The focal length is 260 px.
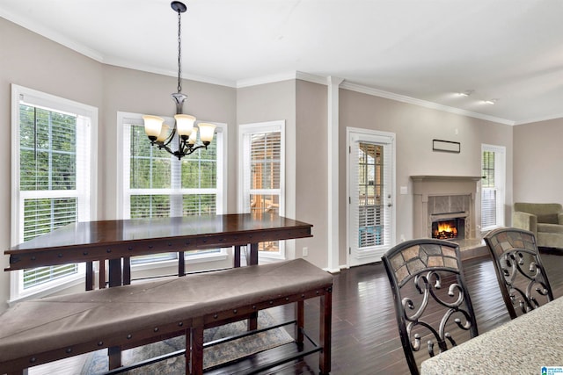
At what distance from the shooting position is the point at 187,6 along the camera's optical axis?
2.22 metres

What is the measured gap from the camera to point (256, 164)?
3811mm

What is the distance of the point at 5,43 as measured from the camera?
228 centimetres

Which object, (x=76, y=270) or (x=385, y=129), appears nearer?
(x=76, y=270)

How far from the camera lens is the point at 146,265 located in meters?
3.35

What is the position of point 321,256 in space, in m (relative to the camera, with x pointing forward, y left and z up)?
(3.74, -0.58, -1.01)

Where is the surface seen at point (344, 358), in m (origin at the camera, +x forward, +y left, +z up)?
(1.96, -0.48, -1.31)

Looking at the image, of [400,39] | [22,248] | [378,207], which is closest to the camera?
[22,248]

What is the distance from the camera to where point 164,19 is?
2.40 meters

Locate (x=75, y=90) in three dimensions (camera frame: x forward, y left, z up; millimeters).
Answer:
(2832, 2268, 1064)

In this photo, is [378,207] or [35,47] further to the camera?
[378,207]

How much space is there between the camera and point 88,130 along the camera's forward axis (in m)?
3.00

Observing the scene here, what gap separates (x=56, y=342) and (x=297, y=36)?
9.79 ft

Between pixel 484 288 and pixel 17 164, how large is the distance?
207 inches

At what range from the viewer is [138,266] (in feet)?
10.9

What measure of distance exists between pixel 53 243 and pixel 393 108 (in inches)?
184

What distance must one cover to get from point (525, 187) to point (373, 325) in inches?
241

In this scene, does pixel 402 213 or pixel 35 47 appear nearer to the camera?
pixel 35 47

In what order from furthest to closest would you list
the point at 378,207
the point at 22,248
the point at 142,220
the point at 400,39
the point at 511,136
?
1. the point at 511,136
2. the point at 378,207
3. the point at 400,39
4. the point at 142,220
5. the point at 22,248

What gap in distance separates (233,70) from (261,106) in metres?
0.60

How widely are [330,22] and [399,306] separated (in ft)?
8.25

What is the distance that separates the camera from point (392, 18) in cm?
238

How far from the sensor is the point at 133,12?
7.58 ft
